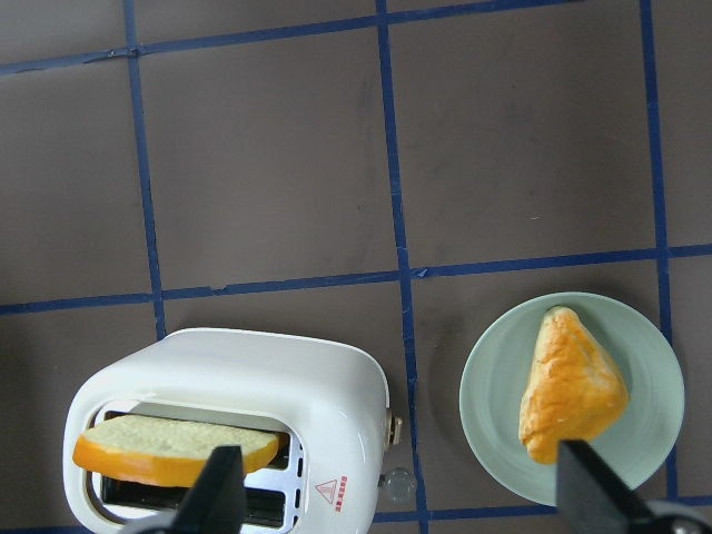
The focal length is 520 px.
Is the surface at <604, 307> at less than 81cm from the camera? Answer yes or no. yes
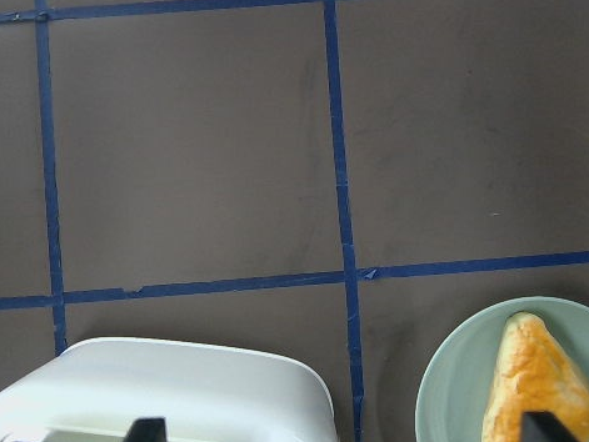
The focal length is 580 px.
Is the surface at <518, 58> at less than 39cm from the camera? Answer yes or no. no
